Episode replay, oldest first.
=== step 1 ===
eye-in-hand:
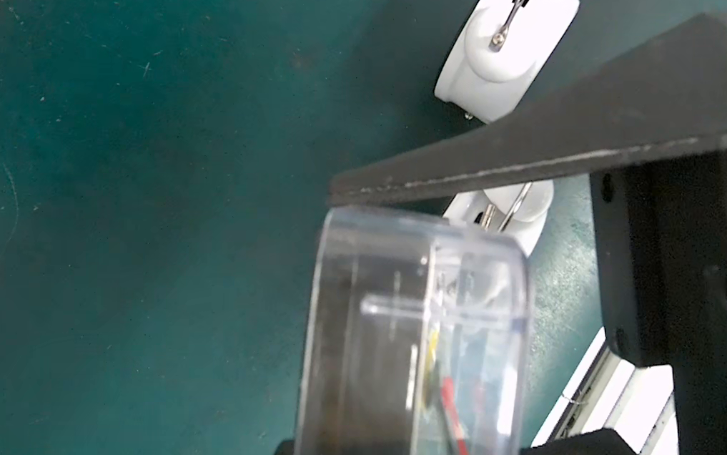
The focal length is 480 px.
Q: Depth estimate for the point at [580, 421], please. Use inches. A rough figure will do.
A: approx. 12in
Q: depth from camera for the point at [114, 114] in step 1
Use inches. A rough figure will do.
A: approx. 12in
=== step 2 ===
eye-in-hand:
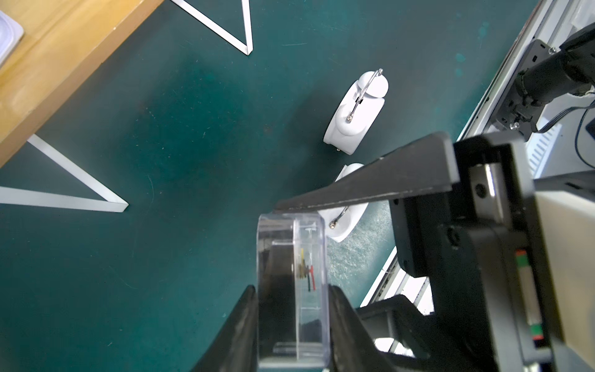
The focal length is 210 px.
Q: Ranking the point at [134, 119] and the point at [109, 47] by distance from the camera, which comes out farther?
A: the point at [134, 119]
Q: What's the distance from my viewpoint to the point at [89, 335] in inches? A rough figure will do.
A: approx. 10in
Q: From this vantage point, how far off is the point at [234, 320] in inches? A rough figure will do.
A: approx. 3in
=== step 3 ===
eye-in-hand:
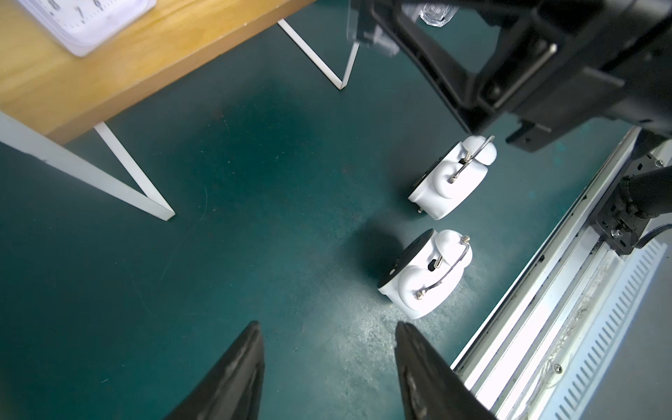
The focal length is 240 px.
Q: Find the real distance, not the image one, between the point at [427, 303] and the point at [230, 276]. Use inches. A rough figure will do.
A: approx. 8in
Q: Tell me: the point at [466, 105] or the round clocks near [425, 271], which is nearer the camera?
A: the point at [466, 105]
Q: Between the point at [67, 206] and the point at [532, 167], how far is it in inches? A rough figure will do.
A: approx. 25in
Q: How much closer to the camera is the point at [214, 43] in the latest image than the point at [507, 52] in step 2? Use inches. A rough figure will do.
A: 9in
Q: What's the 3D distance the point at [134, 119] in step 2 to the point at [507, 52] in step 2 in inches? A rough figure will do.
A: approx. 26in
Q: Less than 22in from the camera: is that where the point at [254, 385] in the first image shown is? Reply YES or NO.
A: YES
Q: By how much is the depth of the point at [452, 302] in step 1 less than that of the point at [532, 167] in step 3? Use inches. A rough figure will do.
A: 12in
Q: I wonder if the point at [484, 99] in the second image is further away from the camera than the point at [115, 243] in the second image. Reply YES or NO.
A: YES
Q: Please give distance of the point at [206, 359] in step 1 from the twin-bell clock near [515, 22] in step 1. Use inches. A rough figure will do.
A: approx. 9in
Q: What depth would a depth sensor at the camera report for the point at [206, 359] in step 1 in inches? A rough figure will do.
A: approx. 11in
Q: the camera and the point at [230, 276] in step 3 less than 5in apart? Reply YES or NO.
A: NO
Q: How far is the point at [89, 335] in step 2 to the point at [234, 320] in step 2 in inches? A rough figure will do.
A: approx. 13in
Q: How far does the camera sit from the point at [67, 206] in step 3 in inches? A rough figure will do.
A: approx. 10in
